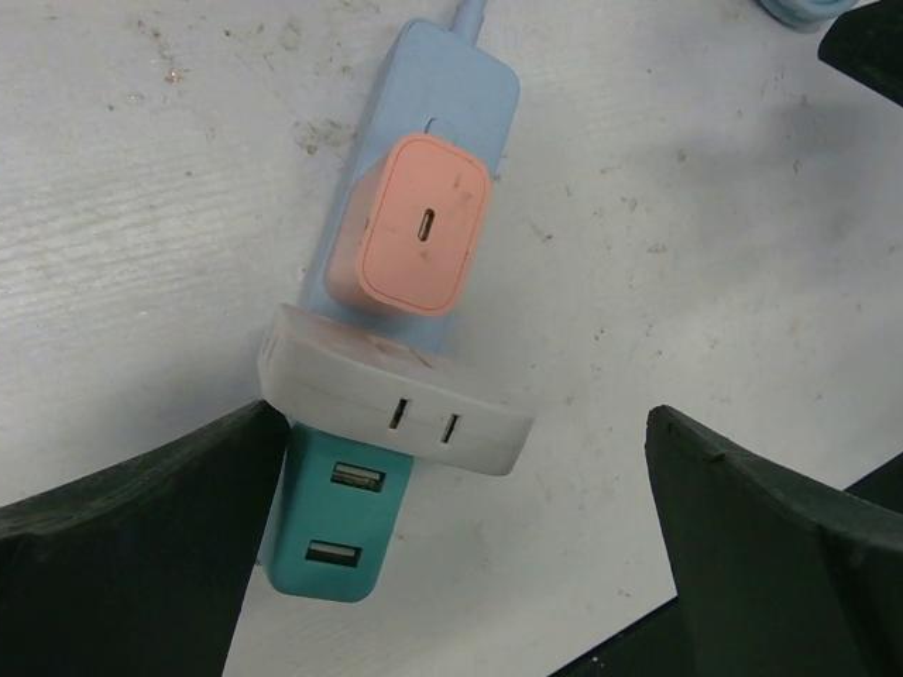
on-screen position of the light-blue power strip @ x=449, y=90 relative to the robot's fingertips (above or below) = above
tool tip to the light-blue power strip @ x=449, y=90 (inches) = 4.3
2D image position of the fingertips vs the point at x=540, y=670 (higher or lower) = higher
